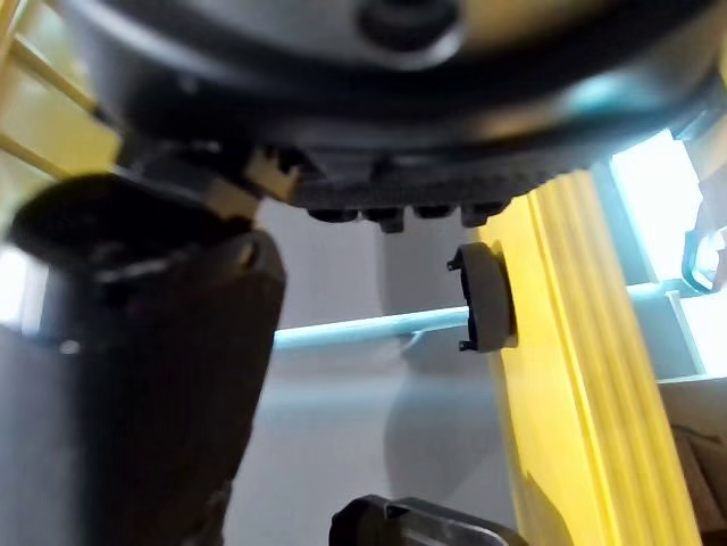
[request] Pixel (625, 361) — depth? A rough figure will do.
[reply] 191 mm
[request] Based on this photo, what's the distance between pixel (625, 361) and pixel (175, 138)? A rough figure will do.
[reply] 230 mm
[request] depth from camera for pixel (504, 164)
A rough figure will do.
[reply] 61 mm
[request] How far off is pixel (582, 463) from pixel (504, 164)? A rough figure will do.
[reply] 215 mm
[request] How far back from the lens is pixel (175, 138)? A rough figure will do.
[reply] 53 mm
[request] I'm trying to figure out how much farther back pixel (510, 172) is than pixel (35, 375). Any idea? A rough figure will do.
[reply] 22 mm
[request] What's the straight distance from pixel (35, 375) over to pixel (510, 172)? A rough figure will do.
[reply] 78 mm
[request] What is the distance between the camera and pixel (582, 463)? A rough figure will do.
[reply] 202 mm
